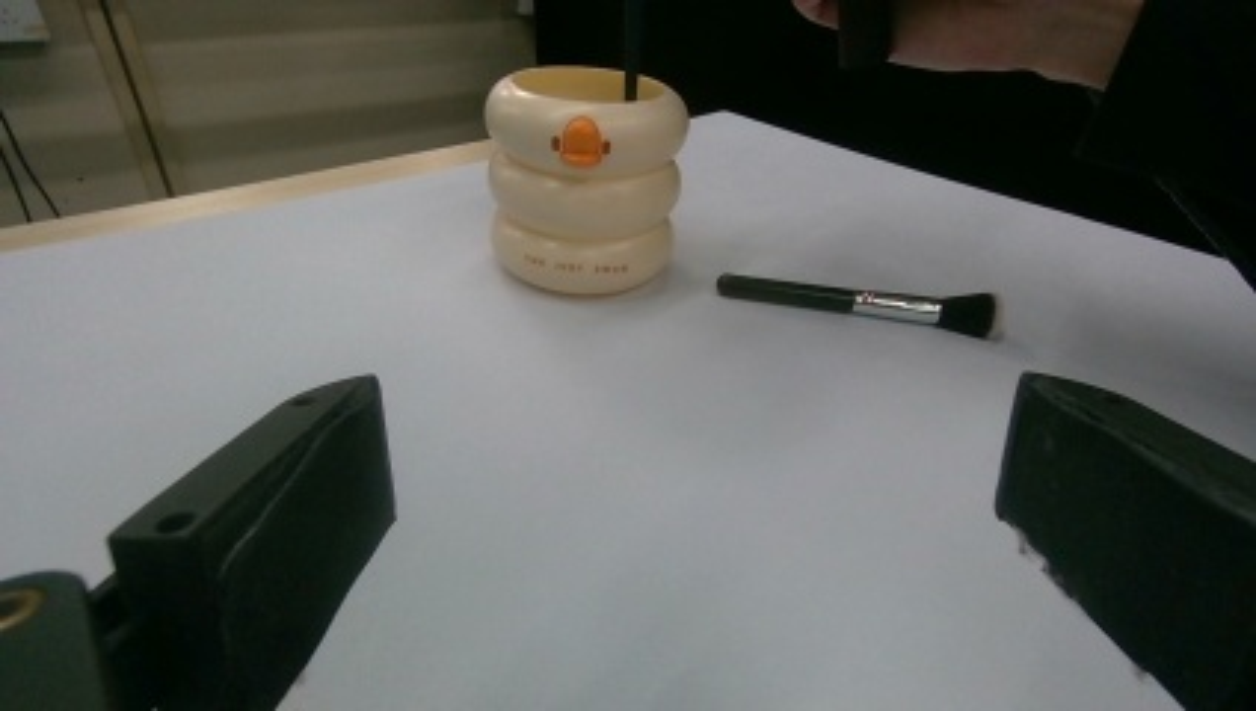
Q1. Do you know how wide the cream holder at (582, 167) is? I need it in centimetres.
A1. Approx. 9.7 cm.

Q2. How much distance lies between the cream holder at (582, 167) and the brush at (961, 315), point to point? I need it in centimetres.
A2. Approx. 21.1 cm.

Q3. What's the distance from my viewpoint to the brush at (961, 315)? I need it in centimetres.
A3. Approx. 33.6 cm.

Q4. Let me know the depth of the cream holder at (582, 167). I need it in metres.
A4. Approx. 0.295 m.

